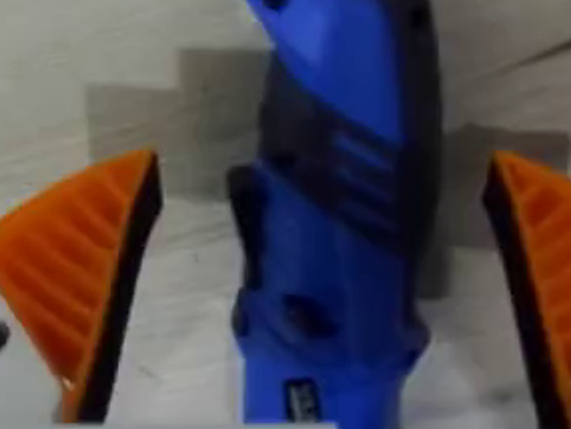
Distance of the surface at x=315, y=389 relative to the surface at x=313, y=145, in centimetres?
That's roughly 7.1 centimetres.
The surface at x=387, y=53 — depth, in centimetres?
Estimated at 18.0 centimetres.
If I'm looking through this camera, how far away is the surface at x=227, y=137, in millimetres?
Maybe 224 millimetres.
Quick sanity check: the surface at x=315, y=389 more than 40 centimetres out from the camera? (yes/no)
No.
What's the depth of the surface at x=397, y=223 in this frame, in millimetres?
Close to 196 millimetres.
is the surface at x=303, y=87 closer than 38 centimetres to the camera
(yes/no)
Yes.
